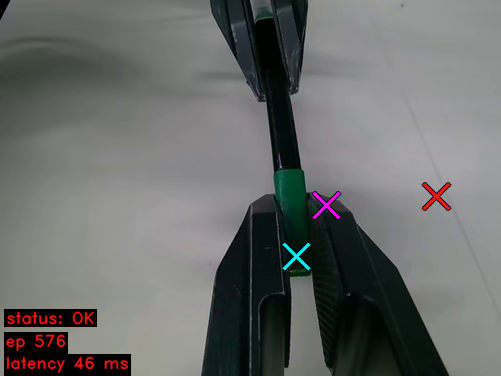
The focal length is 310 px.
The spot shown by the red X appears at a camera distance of 26.4 cm.
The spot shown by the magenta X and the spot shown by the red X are 23.1 cm apart.
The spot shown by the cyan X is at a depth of 8.7 cm.
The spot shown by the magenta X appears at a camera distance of 8.2 cm.
